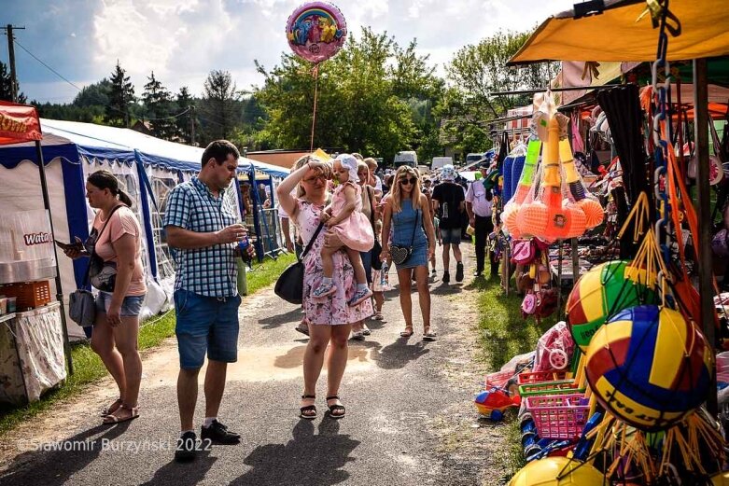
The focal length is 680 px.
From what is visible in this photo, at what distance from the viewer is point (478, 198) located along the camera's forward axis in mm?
12164

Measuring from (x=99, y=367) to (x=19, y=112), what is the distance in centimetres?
267

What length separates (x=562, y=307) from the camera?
746 cm

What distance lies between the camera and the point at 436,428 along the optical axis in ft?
16.3

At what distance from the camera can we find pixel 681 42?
3.37 m

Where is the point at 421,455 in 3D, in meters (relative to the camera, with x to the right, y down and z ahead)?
(0.38, 1.41, 4.50)

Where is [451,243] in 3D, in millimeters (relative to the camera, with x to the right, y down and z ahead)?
(1583, 0, 12406)

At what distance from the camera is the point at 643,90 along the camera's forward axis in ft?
18.5

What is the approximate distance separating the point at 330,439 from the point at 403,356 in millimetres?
2381

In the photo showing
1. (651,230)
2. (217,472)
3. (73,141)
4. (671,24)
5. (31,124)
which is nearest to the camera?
(651,230)

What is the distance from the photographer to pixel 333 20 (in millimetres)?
11305

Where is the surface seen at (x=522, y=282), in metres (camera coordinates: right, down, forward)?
(1.99, 0.49, 8.57)

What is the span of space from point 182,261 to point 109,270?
109cm

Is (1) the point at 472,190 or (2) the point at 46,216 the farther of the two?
(1) the point at 472,190

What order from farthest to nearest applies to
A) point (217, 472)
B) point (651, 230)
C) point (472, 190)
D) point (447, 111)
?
point (447, 111) > point (472, 190) > point (217, 472) > point (651, 230)

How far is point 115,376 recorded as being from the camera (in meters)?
5.41

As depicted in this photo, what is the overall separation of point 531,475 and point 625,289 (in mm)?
827

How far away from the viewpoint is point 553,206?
536 centimetres

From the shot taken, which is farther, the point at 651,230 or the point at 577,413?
the point at 577,413

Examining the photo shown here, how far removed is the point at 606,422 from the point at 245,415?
3.55 metres

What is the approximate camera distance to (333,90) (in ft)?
123

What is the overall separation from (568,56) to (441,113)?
4426cm

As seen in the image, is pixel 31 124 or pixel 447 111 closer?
pixel 31 124
